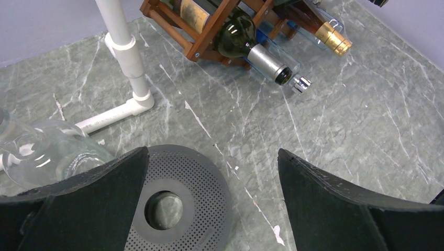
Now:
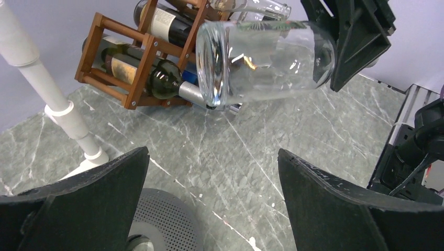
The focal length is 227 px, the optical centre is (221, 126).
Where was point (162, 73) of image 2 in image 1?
[234, 28]
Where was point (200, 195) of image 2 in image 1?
[236, 168]
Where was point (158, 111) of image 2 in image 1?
[213, 65]
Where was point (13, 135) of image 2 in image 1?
[69, 53]
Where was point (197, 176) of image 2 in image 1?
[238, 147]
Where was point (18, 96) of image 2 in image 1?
[79, 13]
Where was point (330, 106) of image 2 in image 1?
[404, 112]
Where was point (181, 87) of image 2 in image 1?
[253, 50]
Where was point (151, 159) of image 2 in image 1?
[195, 116]
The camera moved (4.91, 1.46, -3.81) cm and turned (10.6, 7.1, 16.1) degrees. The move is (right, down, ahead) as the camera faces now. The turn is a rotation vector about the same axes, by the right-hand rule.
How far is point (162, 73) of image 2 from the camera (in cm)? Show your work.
In image 1: (234, 28)
Lens distortion: small
Without the rotation = (234, 28) rotated by (-10.6, -7.1, -16.1) degrees = (186, 78)
Shift in x = 186 − 162 = 24 px
Pixels from centre = 186 − 221 = -35 px
Depth = (focal length × move right − pixels from centre × move ahead) ÷ shift = (227 × 4.91 − (-35) × (-3.81)) ÷ 24 = (1114.57 − 133.35) ÷ 24 = 981.22 ÷ 24 = 40.9 cm
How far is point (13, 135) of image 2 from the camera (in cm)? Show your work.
In image 1: (69, 53)
Lens distortion: small
Without the rotation = (69, 53) rotated by (-10.6, -7.1, -16.1) degrees = (19, 143)
Shift in y = 143 − 135 = 8 px, too small to triangulate
Depth by eye ≈ 50.9 cm
